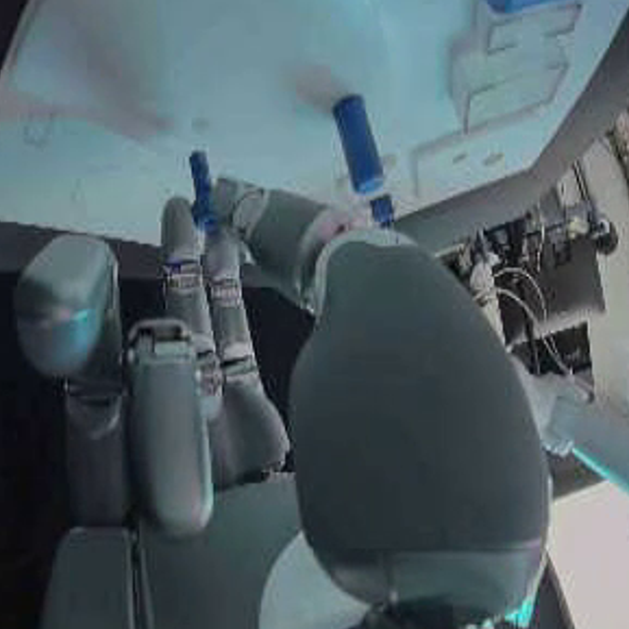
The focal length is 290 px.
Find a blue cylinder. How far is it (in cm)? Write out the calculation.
Position in the image: (355, 133)
Edges: (346, 97), (371, 191)
Apparent size = sqrt((371 - 346)^2 + (191 - 97)^2) = 97 px
Real size: about 4.1 cm
Distance from the camera = focal length * real size / apparent size = 290 * 4.1 / 97 = 12.3 cm
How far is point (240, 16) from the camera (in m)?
0.08
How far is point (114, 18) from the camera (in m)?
0.07
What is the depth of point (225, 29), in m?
0.09
